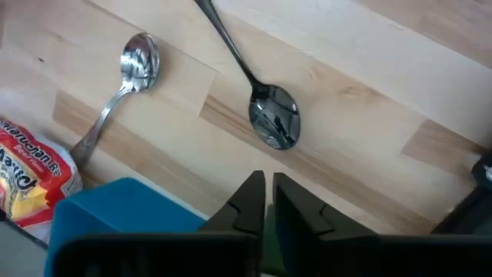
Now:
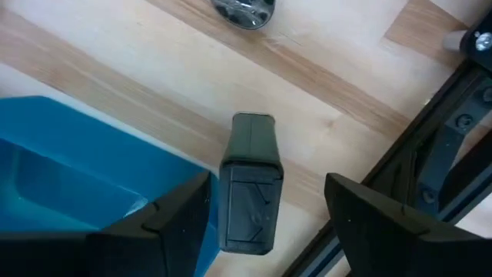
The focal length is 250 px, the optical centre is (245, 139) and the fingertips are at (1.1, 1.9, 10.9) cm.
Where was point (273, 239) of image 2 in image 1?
out of view
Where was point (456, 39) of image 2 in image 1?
[471, 163]
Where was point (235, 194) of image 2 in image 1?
out of view
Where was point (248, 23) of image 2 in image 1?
[281, 145]
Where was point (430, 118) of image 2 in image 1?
[452, 229]
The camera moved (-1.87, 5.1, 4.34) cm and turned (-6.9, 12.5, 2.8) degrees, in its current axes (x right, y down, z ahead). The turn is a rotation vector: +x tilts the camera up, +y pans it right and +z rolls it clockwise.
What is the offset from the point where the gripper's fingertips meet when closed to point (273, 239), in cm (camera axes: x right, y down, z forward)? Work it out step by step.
In image 1: out of view, so can't triangulate
Estimated depth ≈ 13.2 cm
Right of the camera = (x − centre x) × depth ÷ focal length = (273 − 245) × 13.2 ÷ 250 = 1.5 cm
Down from the camera = (y − centre y) × depth ÷ focal length = (239 − 139) × 13.2 ÷ 250 = 5.3 cm
From the fingertips = (right, down, depth) − fingertips = (1.5, 5.3, 13.2) − (1.1, 1.9, 10.9) = (0.4, 3.4, 2.3) cm
Between the fingers? no
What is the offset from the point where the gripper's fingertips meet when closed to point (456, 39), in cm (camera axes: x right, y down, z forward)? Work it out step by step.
In image 1: (471, 163)
Lens distortion: small
With the camera's turn undone = (471, 163) rotated by (6.9, -12.5, -2.8) degrees = (387, 123)
Shift in y = 123 − 39 = 84 px
Pixels from centre = 123 − 139 = -16 px
Depth = (focal length × move down − pixels from centre × move ahead) ÷ shift = (250 × 5.1 − (-16) × 4.34) ÷ 84 = (1275 − (-69.44)) ÷ 84 = 1344.44 ÷ 84 = 16.0 cm
Right of the camera = (x − centre x) × depth ÷ focal length = (456 − 245) × 16.0 ÷ 250 = 13.5 cm
Down from the camera = (y − centre y) × depth ÷ focal length = (39 − 139) × 16.0 ÷ 250 = -6.4 cm
From the fingertips = (right, down, depth) − fingertips = (13.5, -6.4, 16.0) − (1.1, 1.9, 10.9) = (12.4, -8.3, 5.1) cm
Between the fingers? no
